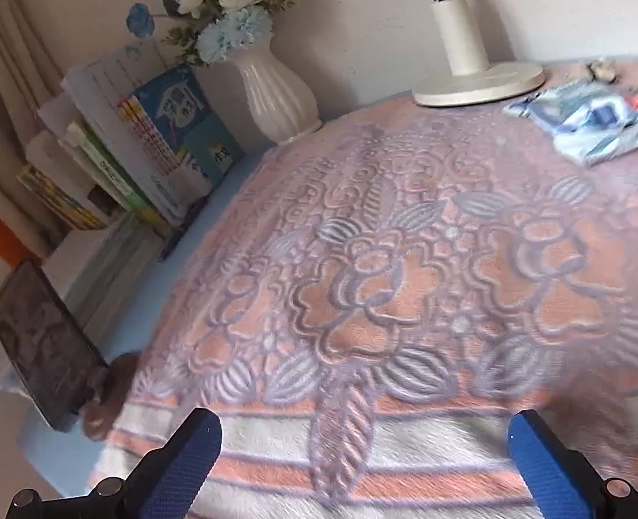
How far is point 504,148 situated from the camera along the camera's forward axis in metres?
0.23

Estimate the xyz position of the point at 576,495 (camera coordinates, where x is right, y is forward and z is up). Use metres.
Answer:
(0.054, 0.048, -0.049)

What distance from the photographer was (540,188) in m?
0.18

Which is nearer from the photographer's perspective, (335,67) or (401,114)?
(401,114)

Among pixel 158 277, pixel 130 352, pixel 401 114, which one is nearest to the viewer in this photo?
pixel 130 352

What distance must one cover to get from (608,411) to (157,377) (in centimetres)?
25.2

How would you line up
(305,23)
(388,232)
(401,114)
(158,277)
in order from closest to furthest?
(388,232)
(401,114)
(158,277)
(305,23)

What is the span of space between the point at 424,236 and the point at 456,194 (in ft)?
0.14

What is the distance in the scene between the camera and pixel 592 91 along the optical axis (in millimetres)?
179

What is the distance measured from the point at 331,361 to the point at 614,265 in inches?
5.61

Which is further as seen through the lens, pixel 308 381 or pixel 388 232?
pixel 388 232

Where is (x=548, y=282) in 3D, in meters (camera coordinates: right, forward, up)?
(0.102, 0.134, -0.007)

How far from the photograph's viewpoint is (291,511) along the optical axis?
11.1 cm

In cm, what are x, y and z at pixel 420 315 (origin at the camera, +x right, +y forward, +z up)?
(4.6, 15.7, -2.5)

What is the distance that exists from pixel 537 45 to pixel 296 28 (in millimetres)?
346

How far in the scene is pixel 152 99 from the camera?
44.9 centimetres

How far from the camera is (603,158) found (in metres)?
0.17

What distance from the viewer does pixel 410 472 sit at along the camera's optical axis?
105mm

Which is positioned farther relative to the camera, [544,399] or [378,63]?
[378,63]

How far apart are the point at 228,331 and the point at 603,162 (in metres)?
0.27

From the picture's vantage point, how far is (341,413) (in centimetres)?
13.6

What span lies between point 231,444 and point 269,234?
170mm

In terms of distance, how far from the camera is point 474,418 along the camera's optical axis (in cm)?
10.9
